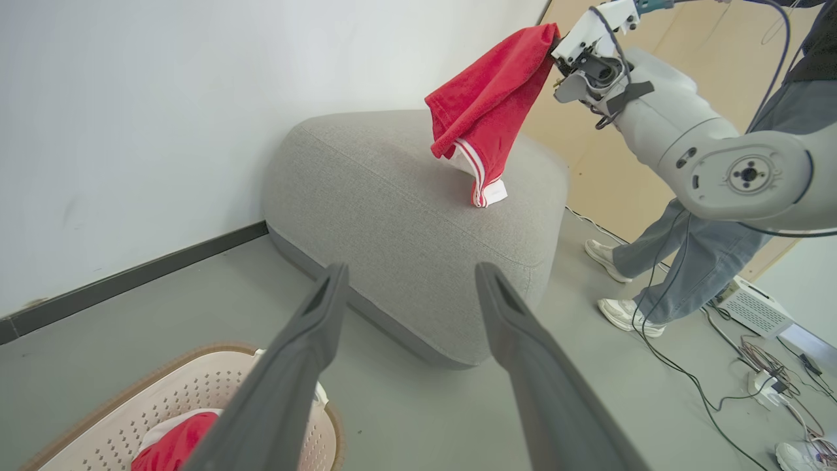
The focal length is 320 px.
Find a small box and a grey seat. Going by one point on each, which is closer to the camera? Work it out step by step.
Small box: at (752, 307), depth ≈ 136.9 cm
Grey seat: at (405, 197), depth ≈ 52.7 cm
Compare the depths: 52.7 < 136.9
Closer: grey seat
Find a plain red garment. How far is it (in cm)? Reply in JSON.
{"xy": [487, 105], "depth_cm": 42.8}
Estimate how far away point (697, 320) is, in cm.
128.9
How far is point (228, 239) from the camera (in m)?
0.69
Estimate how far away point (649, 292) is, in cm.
101.4
